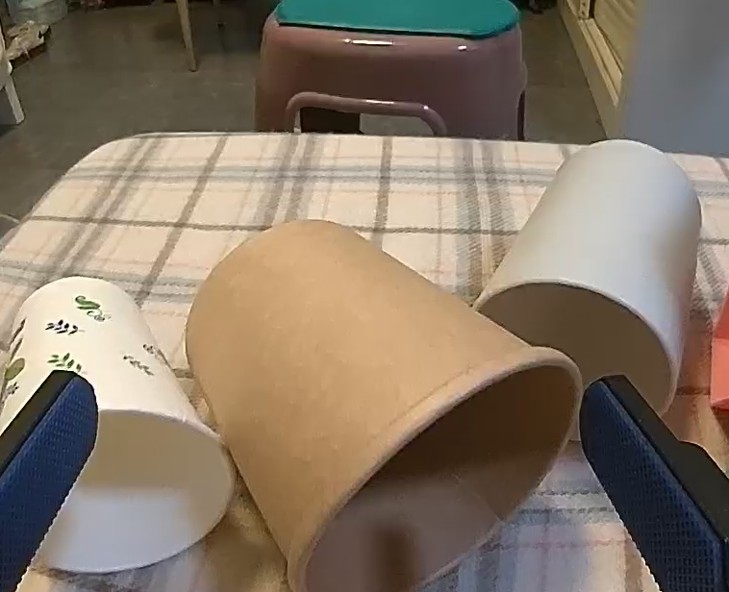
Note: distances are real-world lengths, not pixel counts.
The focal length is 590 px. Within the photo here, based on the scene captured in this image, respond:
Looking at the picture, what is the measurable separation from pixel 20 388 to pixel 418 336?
0.351ft

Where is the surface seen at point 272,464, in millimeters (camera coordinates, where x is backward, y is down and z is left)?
(-128, 38, 20)

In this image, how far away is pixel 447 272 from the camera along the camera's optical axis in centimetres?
26.4

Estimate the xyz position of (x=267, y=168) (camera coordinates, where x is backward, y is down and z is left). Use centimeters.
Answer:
(-32.8, -7.2, 5.5)

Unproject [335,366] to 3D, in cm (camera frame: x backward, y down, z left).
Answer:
(-12.9, 1.5, 0.6)

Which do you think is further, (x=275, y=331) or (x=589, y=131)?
(x=589, y=131)

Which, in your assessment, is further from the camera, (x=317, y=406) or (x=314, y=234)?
(x=314, y=234)

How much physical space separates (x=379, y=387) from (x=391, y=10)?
665mm

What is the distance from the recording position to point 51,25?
7.392ft

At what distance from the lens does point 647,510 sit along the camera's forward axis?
0.275 feet

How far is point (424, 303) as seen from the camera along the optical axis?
5.61 inches

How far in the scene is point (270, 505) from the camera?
129 mm

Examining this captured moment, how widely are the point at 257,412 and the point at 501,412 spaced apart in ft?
0.251

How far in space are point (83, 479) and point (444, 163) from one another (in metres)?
0.252

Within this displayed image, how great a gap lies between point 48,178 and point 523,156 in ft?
4.301

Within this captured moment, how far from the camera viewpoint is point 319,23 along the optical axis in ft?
2.128

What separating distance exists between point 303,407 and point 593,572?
0.112m

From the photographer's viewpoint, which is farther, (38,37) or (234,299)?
(38,37)

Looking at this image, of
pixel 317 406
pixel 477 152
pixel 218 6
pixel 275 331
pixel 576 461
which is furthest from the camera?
pixel 218 6

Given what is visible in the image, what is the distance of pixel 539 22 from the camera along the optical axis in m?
1.958

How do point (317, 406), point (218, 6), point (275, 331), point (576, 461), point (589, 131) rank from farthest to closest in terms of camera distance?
point (218, 6), point (589, 131), point (576, 461), point (275, 331), point (317, 406)

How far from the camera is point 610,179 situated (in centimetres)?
19.5

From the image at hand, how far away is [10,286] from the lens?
0.262 meters
